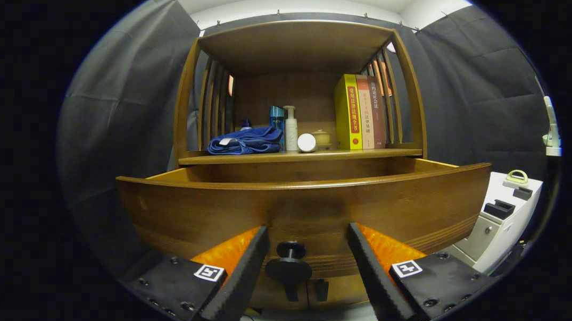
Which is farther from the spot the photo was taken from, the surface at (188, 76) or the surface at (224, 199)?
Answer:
surface at (188, 76)
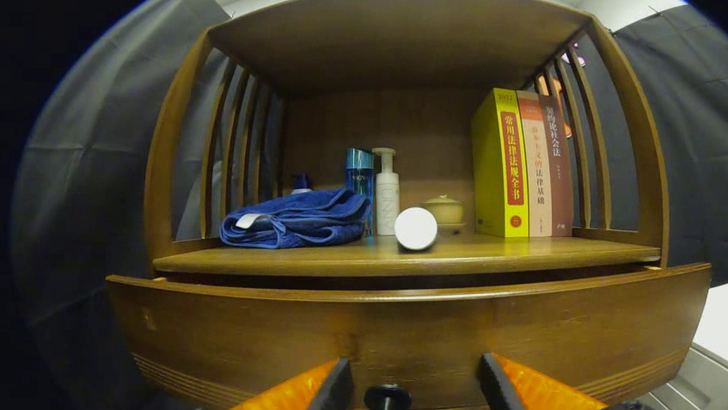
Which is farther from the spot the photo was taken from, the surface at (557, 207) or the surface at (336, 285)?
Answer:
surface at (557, 207)
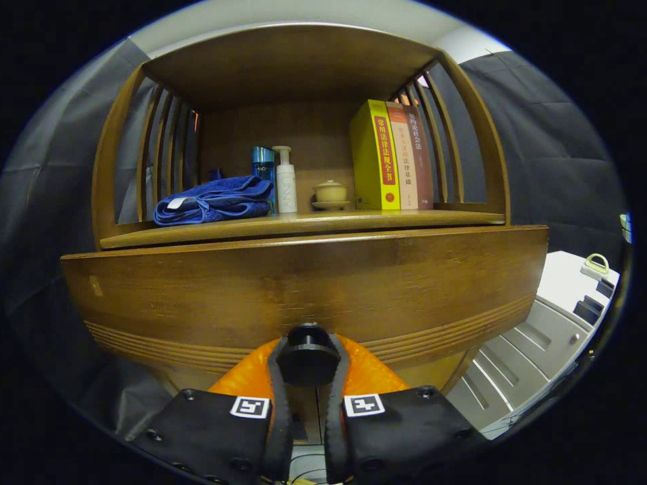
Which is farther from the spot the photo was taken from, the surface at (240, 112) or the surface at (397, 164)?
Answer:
surface at (240, 112)
